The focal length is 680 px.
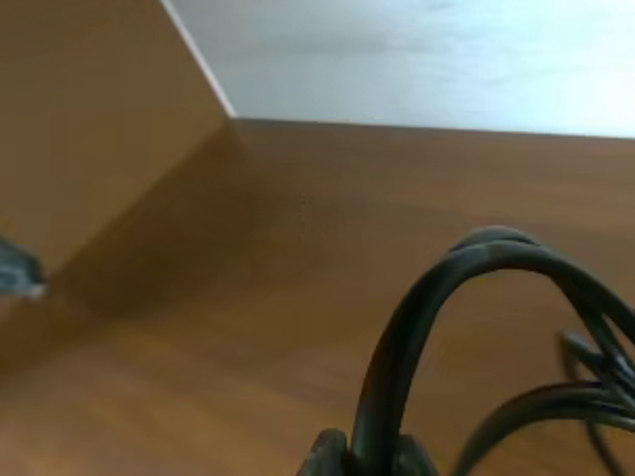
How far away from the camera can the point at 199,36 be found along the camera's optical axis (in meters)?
1.10

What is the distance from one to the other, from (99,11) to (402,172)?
1.733ft

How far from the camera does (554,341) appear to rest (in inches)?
21.96

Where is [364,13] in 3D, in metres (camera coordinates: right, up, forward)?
(0.060, 0.282, 0.840)

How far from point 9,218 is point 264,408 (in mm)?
541

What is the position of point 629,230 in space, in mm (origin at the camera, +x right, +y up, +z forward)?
(293, 7, 611)

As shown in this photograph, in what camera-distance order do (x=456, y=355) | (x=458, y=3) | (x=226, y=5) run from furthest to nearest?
1. (x=226, y=5)
2. (x=458, y=3)
3. (x=456, y=355)

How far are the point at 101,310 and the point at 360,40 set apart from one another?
48.5cm

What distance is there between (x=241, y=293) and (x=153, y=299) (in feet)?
0.44

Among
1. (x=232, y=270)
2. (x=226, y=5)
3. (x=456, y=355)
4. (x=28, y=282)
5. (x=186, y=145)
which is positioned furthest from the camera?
(x=186, y=145)

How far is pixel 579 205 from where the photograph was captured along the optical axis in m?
0.67

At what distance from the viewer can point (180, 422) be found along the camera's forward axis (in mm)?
680

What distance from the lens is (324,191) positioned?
89.8cm

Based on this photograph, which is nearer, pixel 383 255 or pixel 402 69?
pixel 383 255

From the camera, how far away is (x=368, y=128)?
98.1cm

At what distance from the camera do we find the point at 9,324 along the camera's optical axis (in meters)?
0.98

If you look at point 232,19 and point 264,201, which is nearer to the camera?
point 264,201

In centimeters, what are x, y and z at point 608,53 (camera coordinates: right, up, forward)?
(29.7, 18.9, 66.1)

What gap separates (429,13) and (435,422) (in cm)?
47.2

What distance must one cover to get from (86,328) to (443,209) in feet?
1.55

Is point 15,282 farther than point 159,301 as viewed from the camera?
No

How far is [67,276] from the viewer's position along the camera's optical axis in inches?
39.83

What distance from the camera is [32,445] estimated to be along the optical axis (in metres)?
0.75
